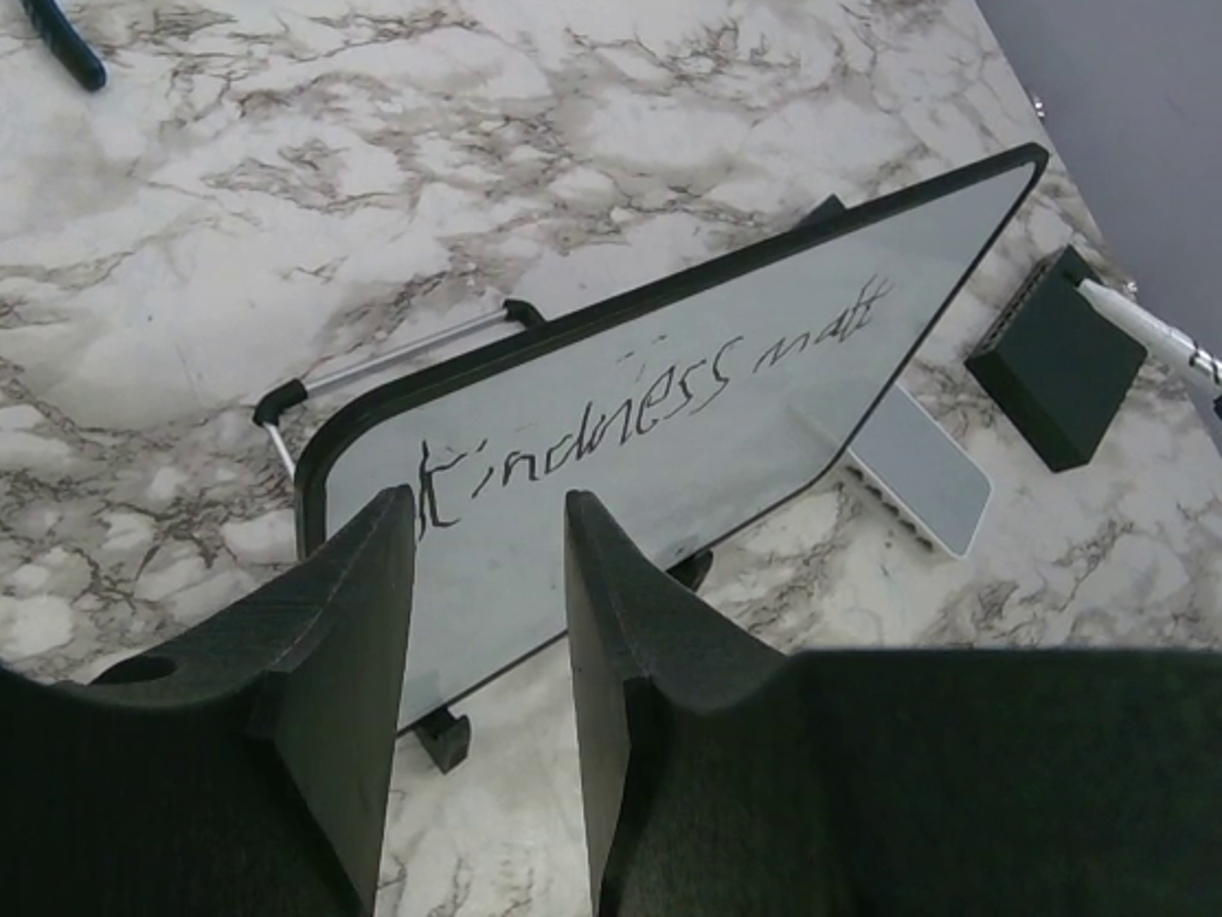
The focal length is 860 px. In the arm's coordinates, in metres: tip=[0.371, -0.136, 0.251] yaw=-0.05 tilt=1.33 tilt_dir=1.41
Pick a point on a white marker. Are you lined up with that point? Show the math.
White marker: at (1174, 347)
Where the gripper would land if lowered vertically: (280, 670)
Error right in the picture ~ 0.234 m
Error up in the picture ~ 0.082 m
Picture right, in the arm's axes = (cos(yaw), sin(yaw)) = (cos(-0.05), sin(-0.05)) = (0.999, -0.050)
Picture up, in the arm's axes = (-sin(yaw), cos(yaw)) = (0.050, 0.999)
Move = error right * picture right + error up * picture up = 0.234 * (0.999, -0.050) + 0.082 * (0.050, 0.999) = (0.238, 0.070) m
Target = tip + move = (0.371, -0.136) + (0.238, 0.070) = (0.609, -0.066) m
Length of the move = sqrt(0.238**2 + 0.070**2) = 0.248 m
Lined up (within 0.02 m)? 0.248 >= 0.02, so no
